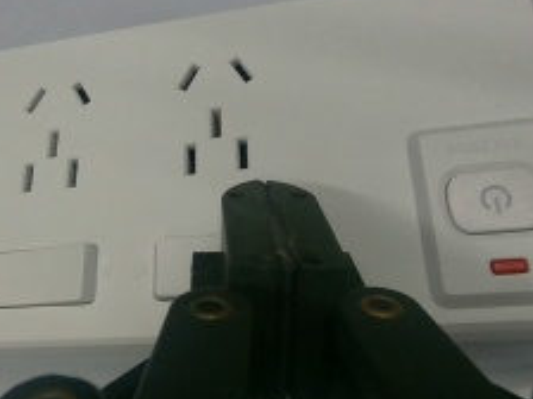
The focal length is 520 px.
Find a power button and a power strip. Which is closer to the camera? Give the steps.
Power button: at (498, 203), depth ≈ 10.3 cm
Power strip: at (5, 179), depth ≈ 13.5 cm
Compare the depths: 10.3 < 13.5
Closer to the camera: power button
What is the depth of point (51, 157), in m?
0.135
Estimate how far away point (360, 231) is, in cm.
10.9
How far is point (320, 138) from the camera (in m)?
0.118
